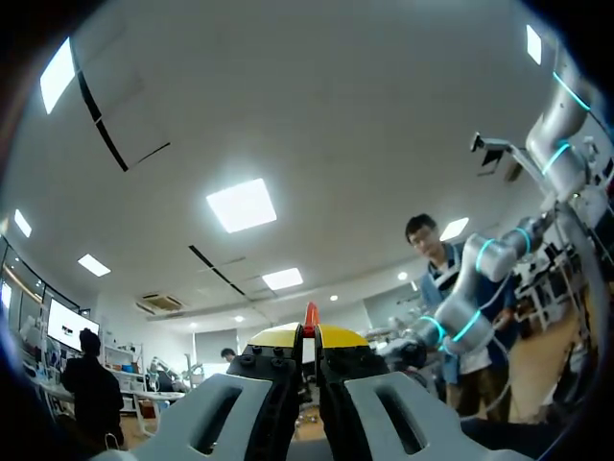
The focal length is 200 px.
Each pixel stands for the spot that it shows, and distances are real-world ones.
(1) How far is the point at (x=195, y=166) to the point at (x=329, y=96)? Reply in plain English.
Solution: Roughly 1.23 meters in a straight line.
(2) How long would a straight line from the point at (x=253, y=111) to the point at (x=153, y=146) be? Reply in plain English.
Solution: Approximately 0.88 meters.
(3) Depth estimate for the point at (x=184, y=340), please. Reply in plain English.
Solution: Close to 4.79 meters.
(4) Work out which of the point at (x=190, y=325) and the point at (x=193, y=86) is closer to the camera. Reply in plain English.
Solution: Going with the point at (x=193, y=86).
